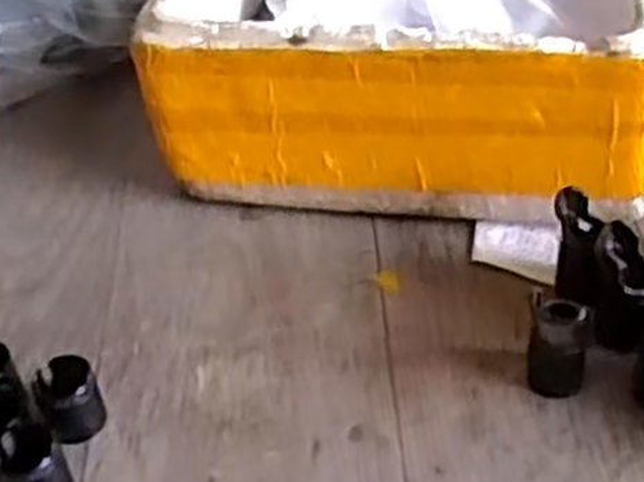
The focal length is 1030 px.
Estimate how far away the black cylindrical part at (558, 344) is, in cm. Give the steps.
Edge pixels: (564, 298), (552, 398)
Actual size ≈ 3.9 cm
Size in the image = √((564 - 552)² + (398 - 298)²) = 101 px
Depth = focal length × actual size / size in the image = 1030 × 3.9 / 101 = 39.8 cm
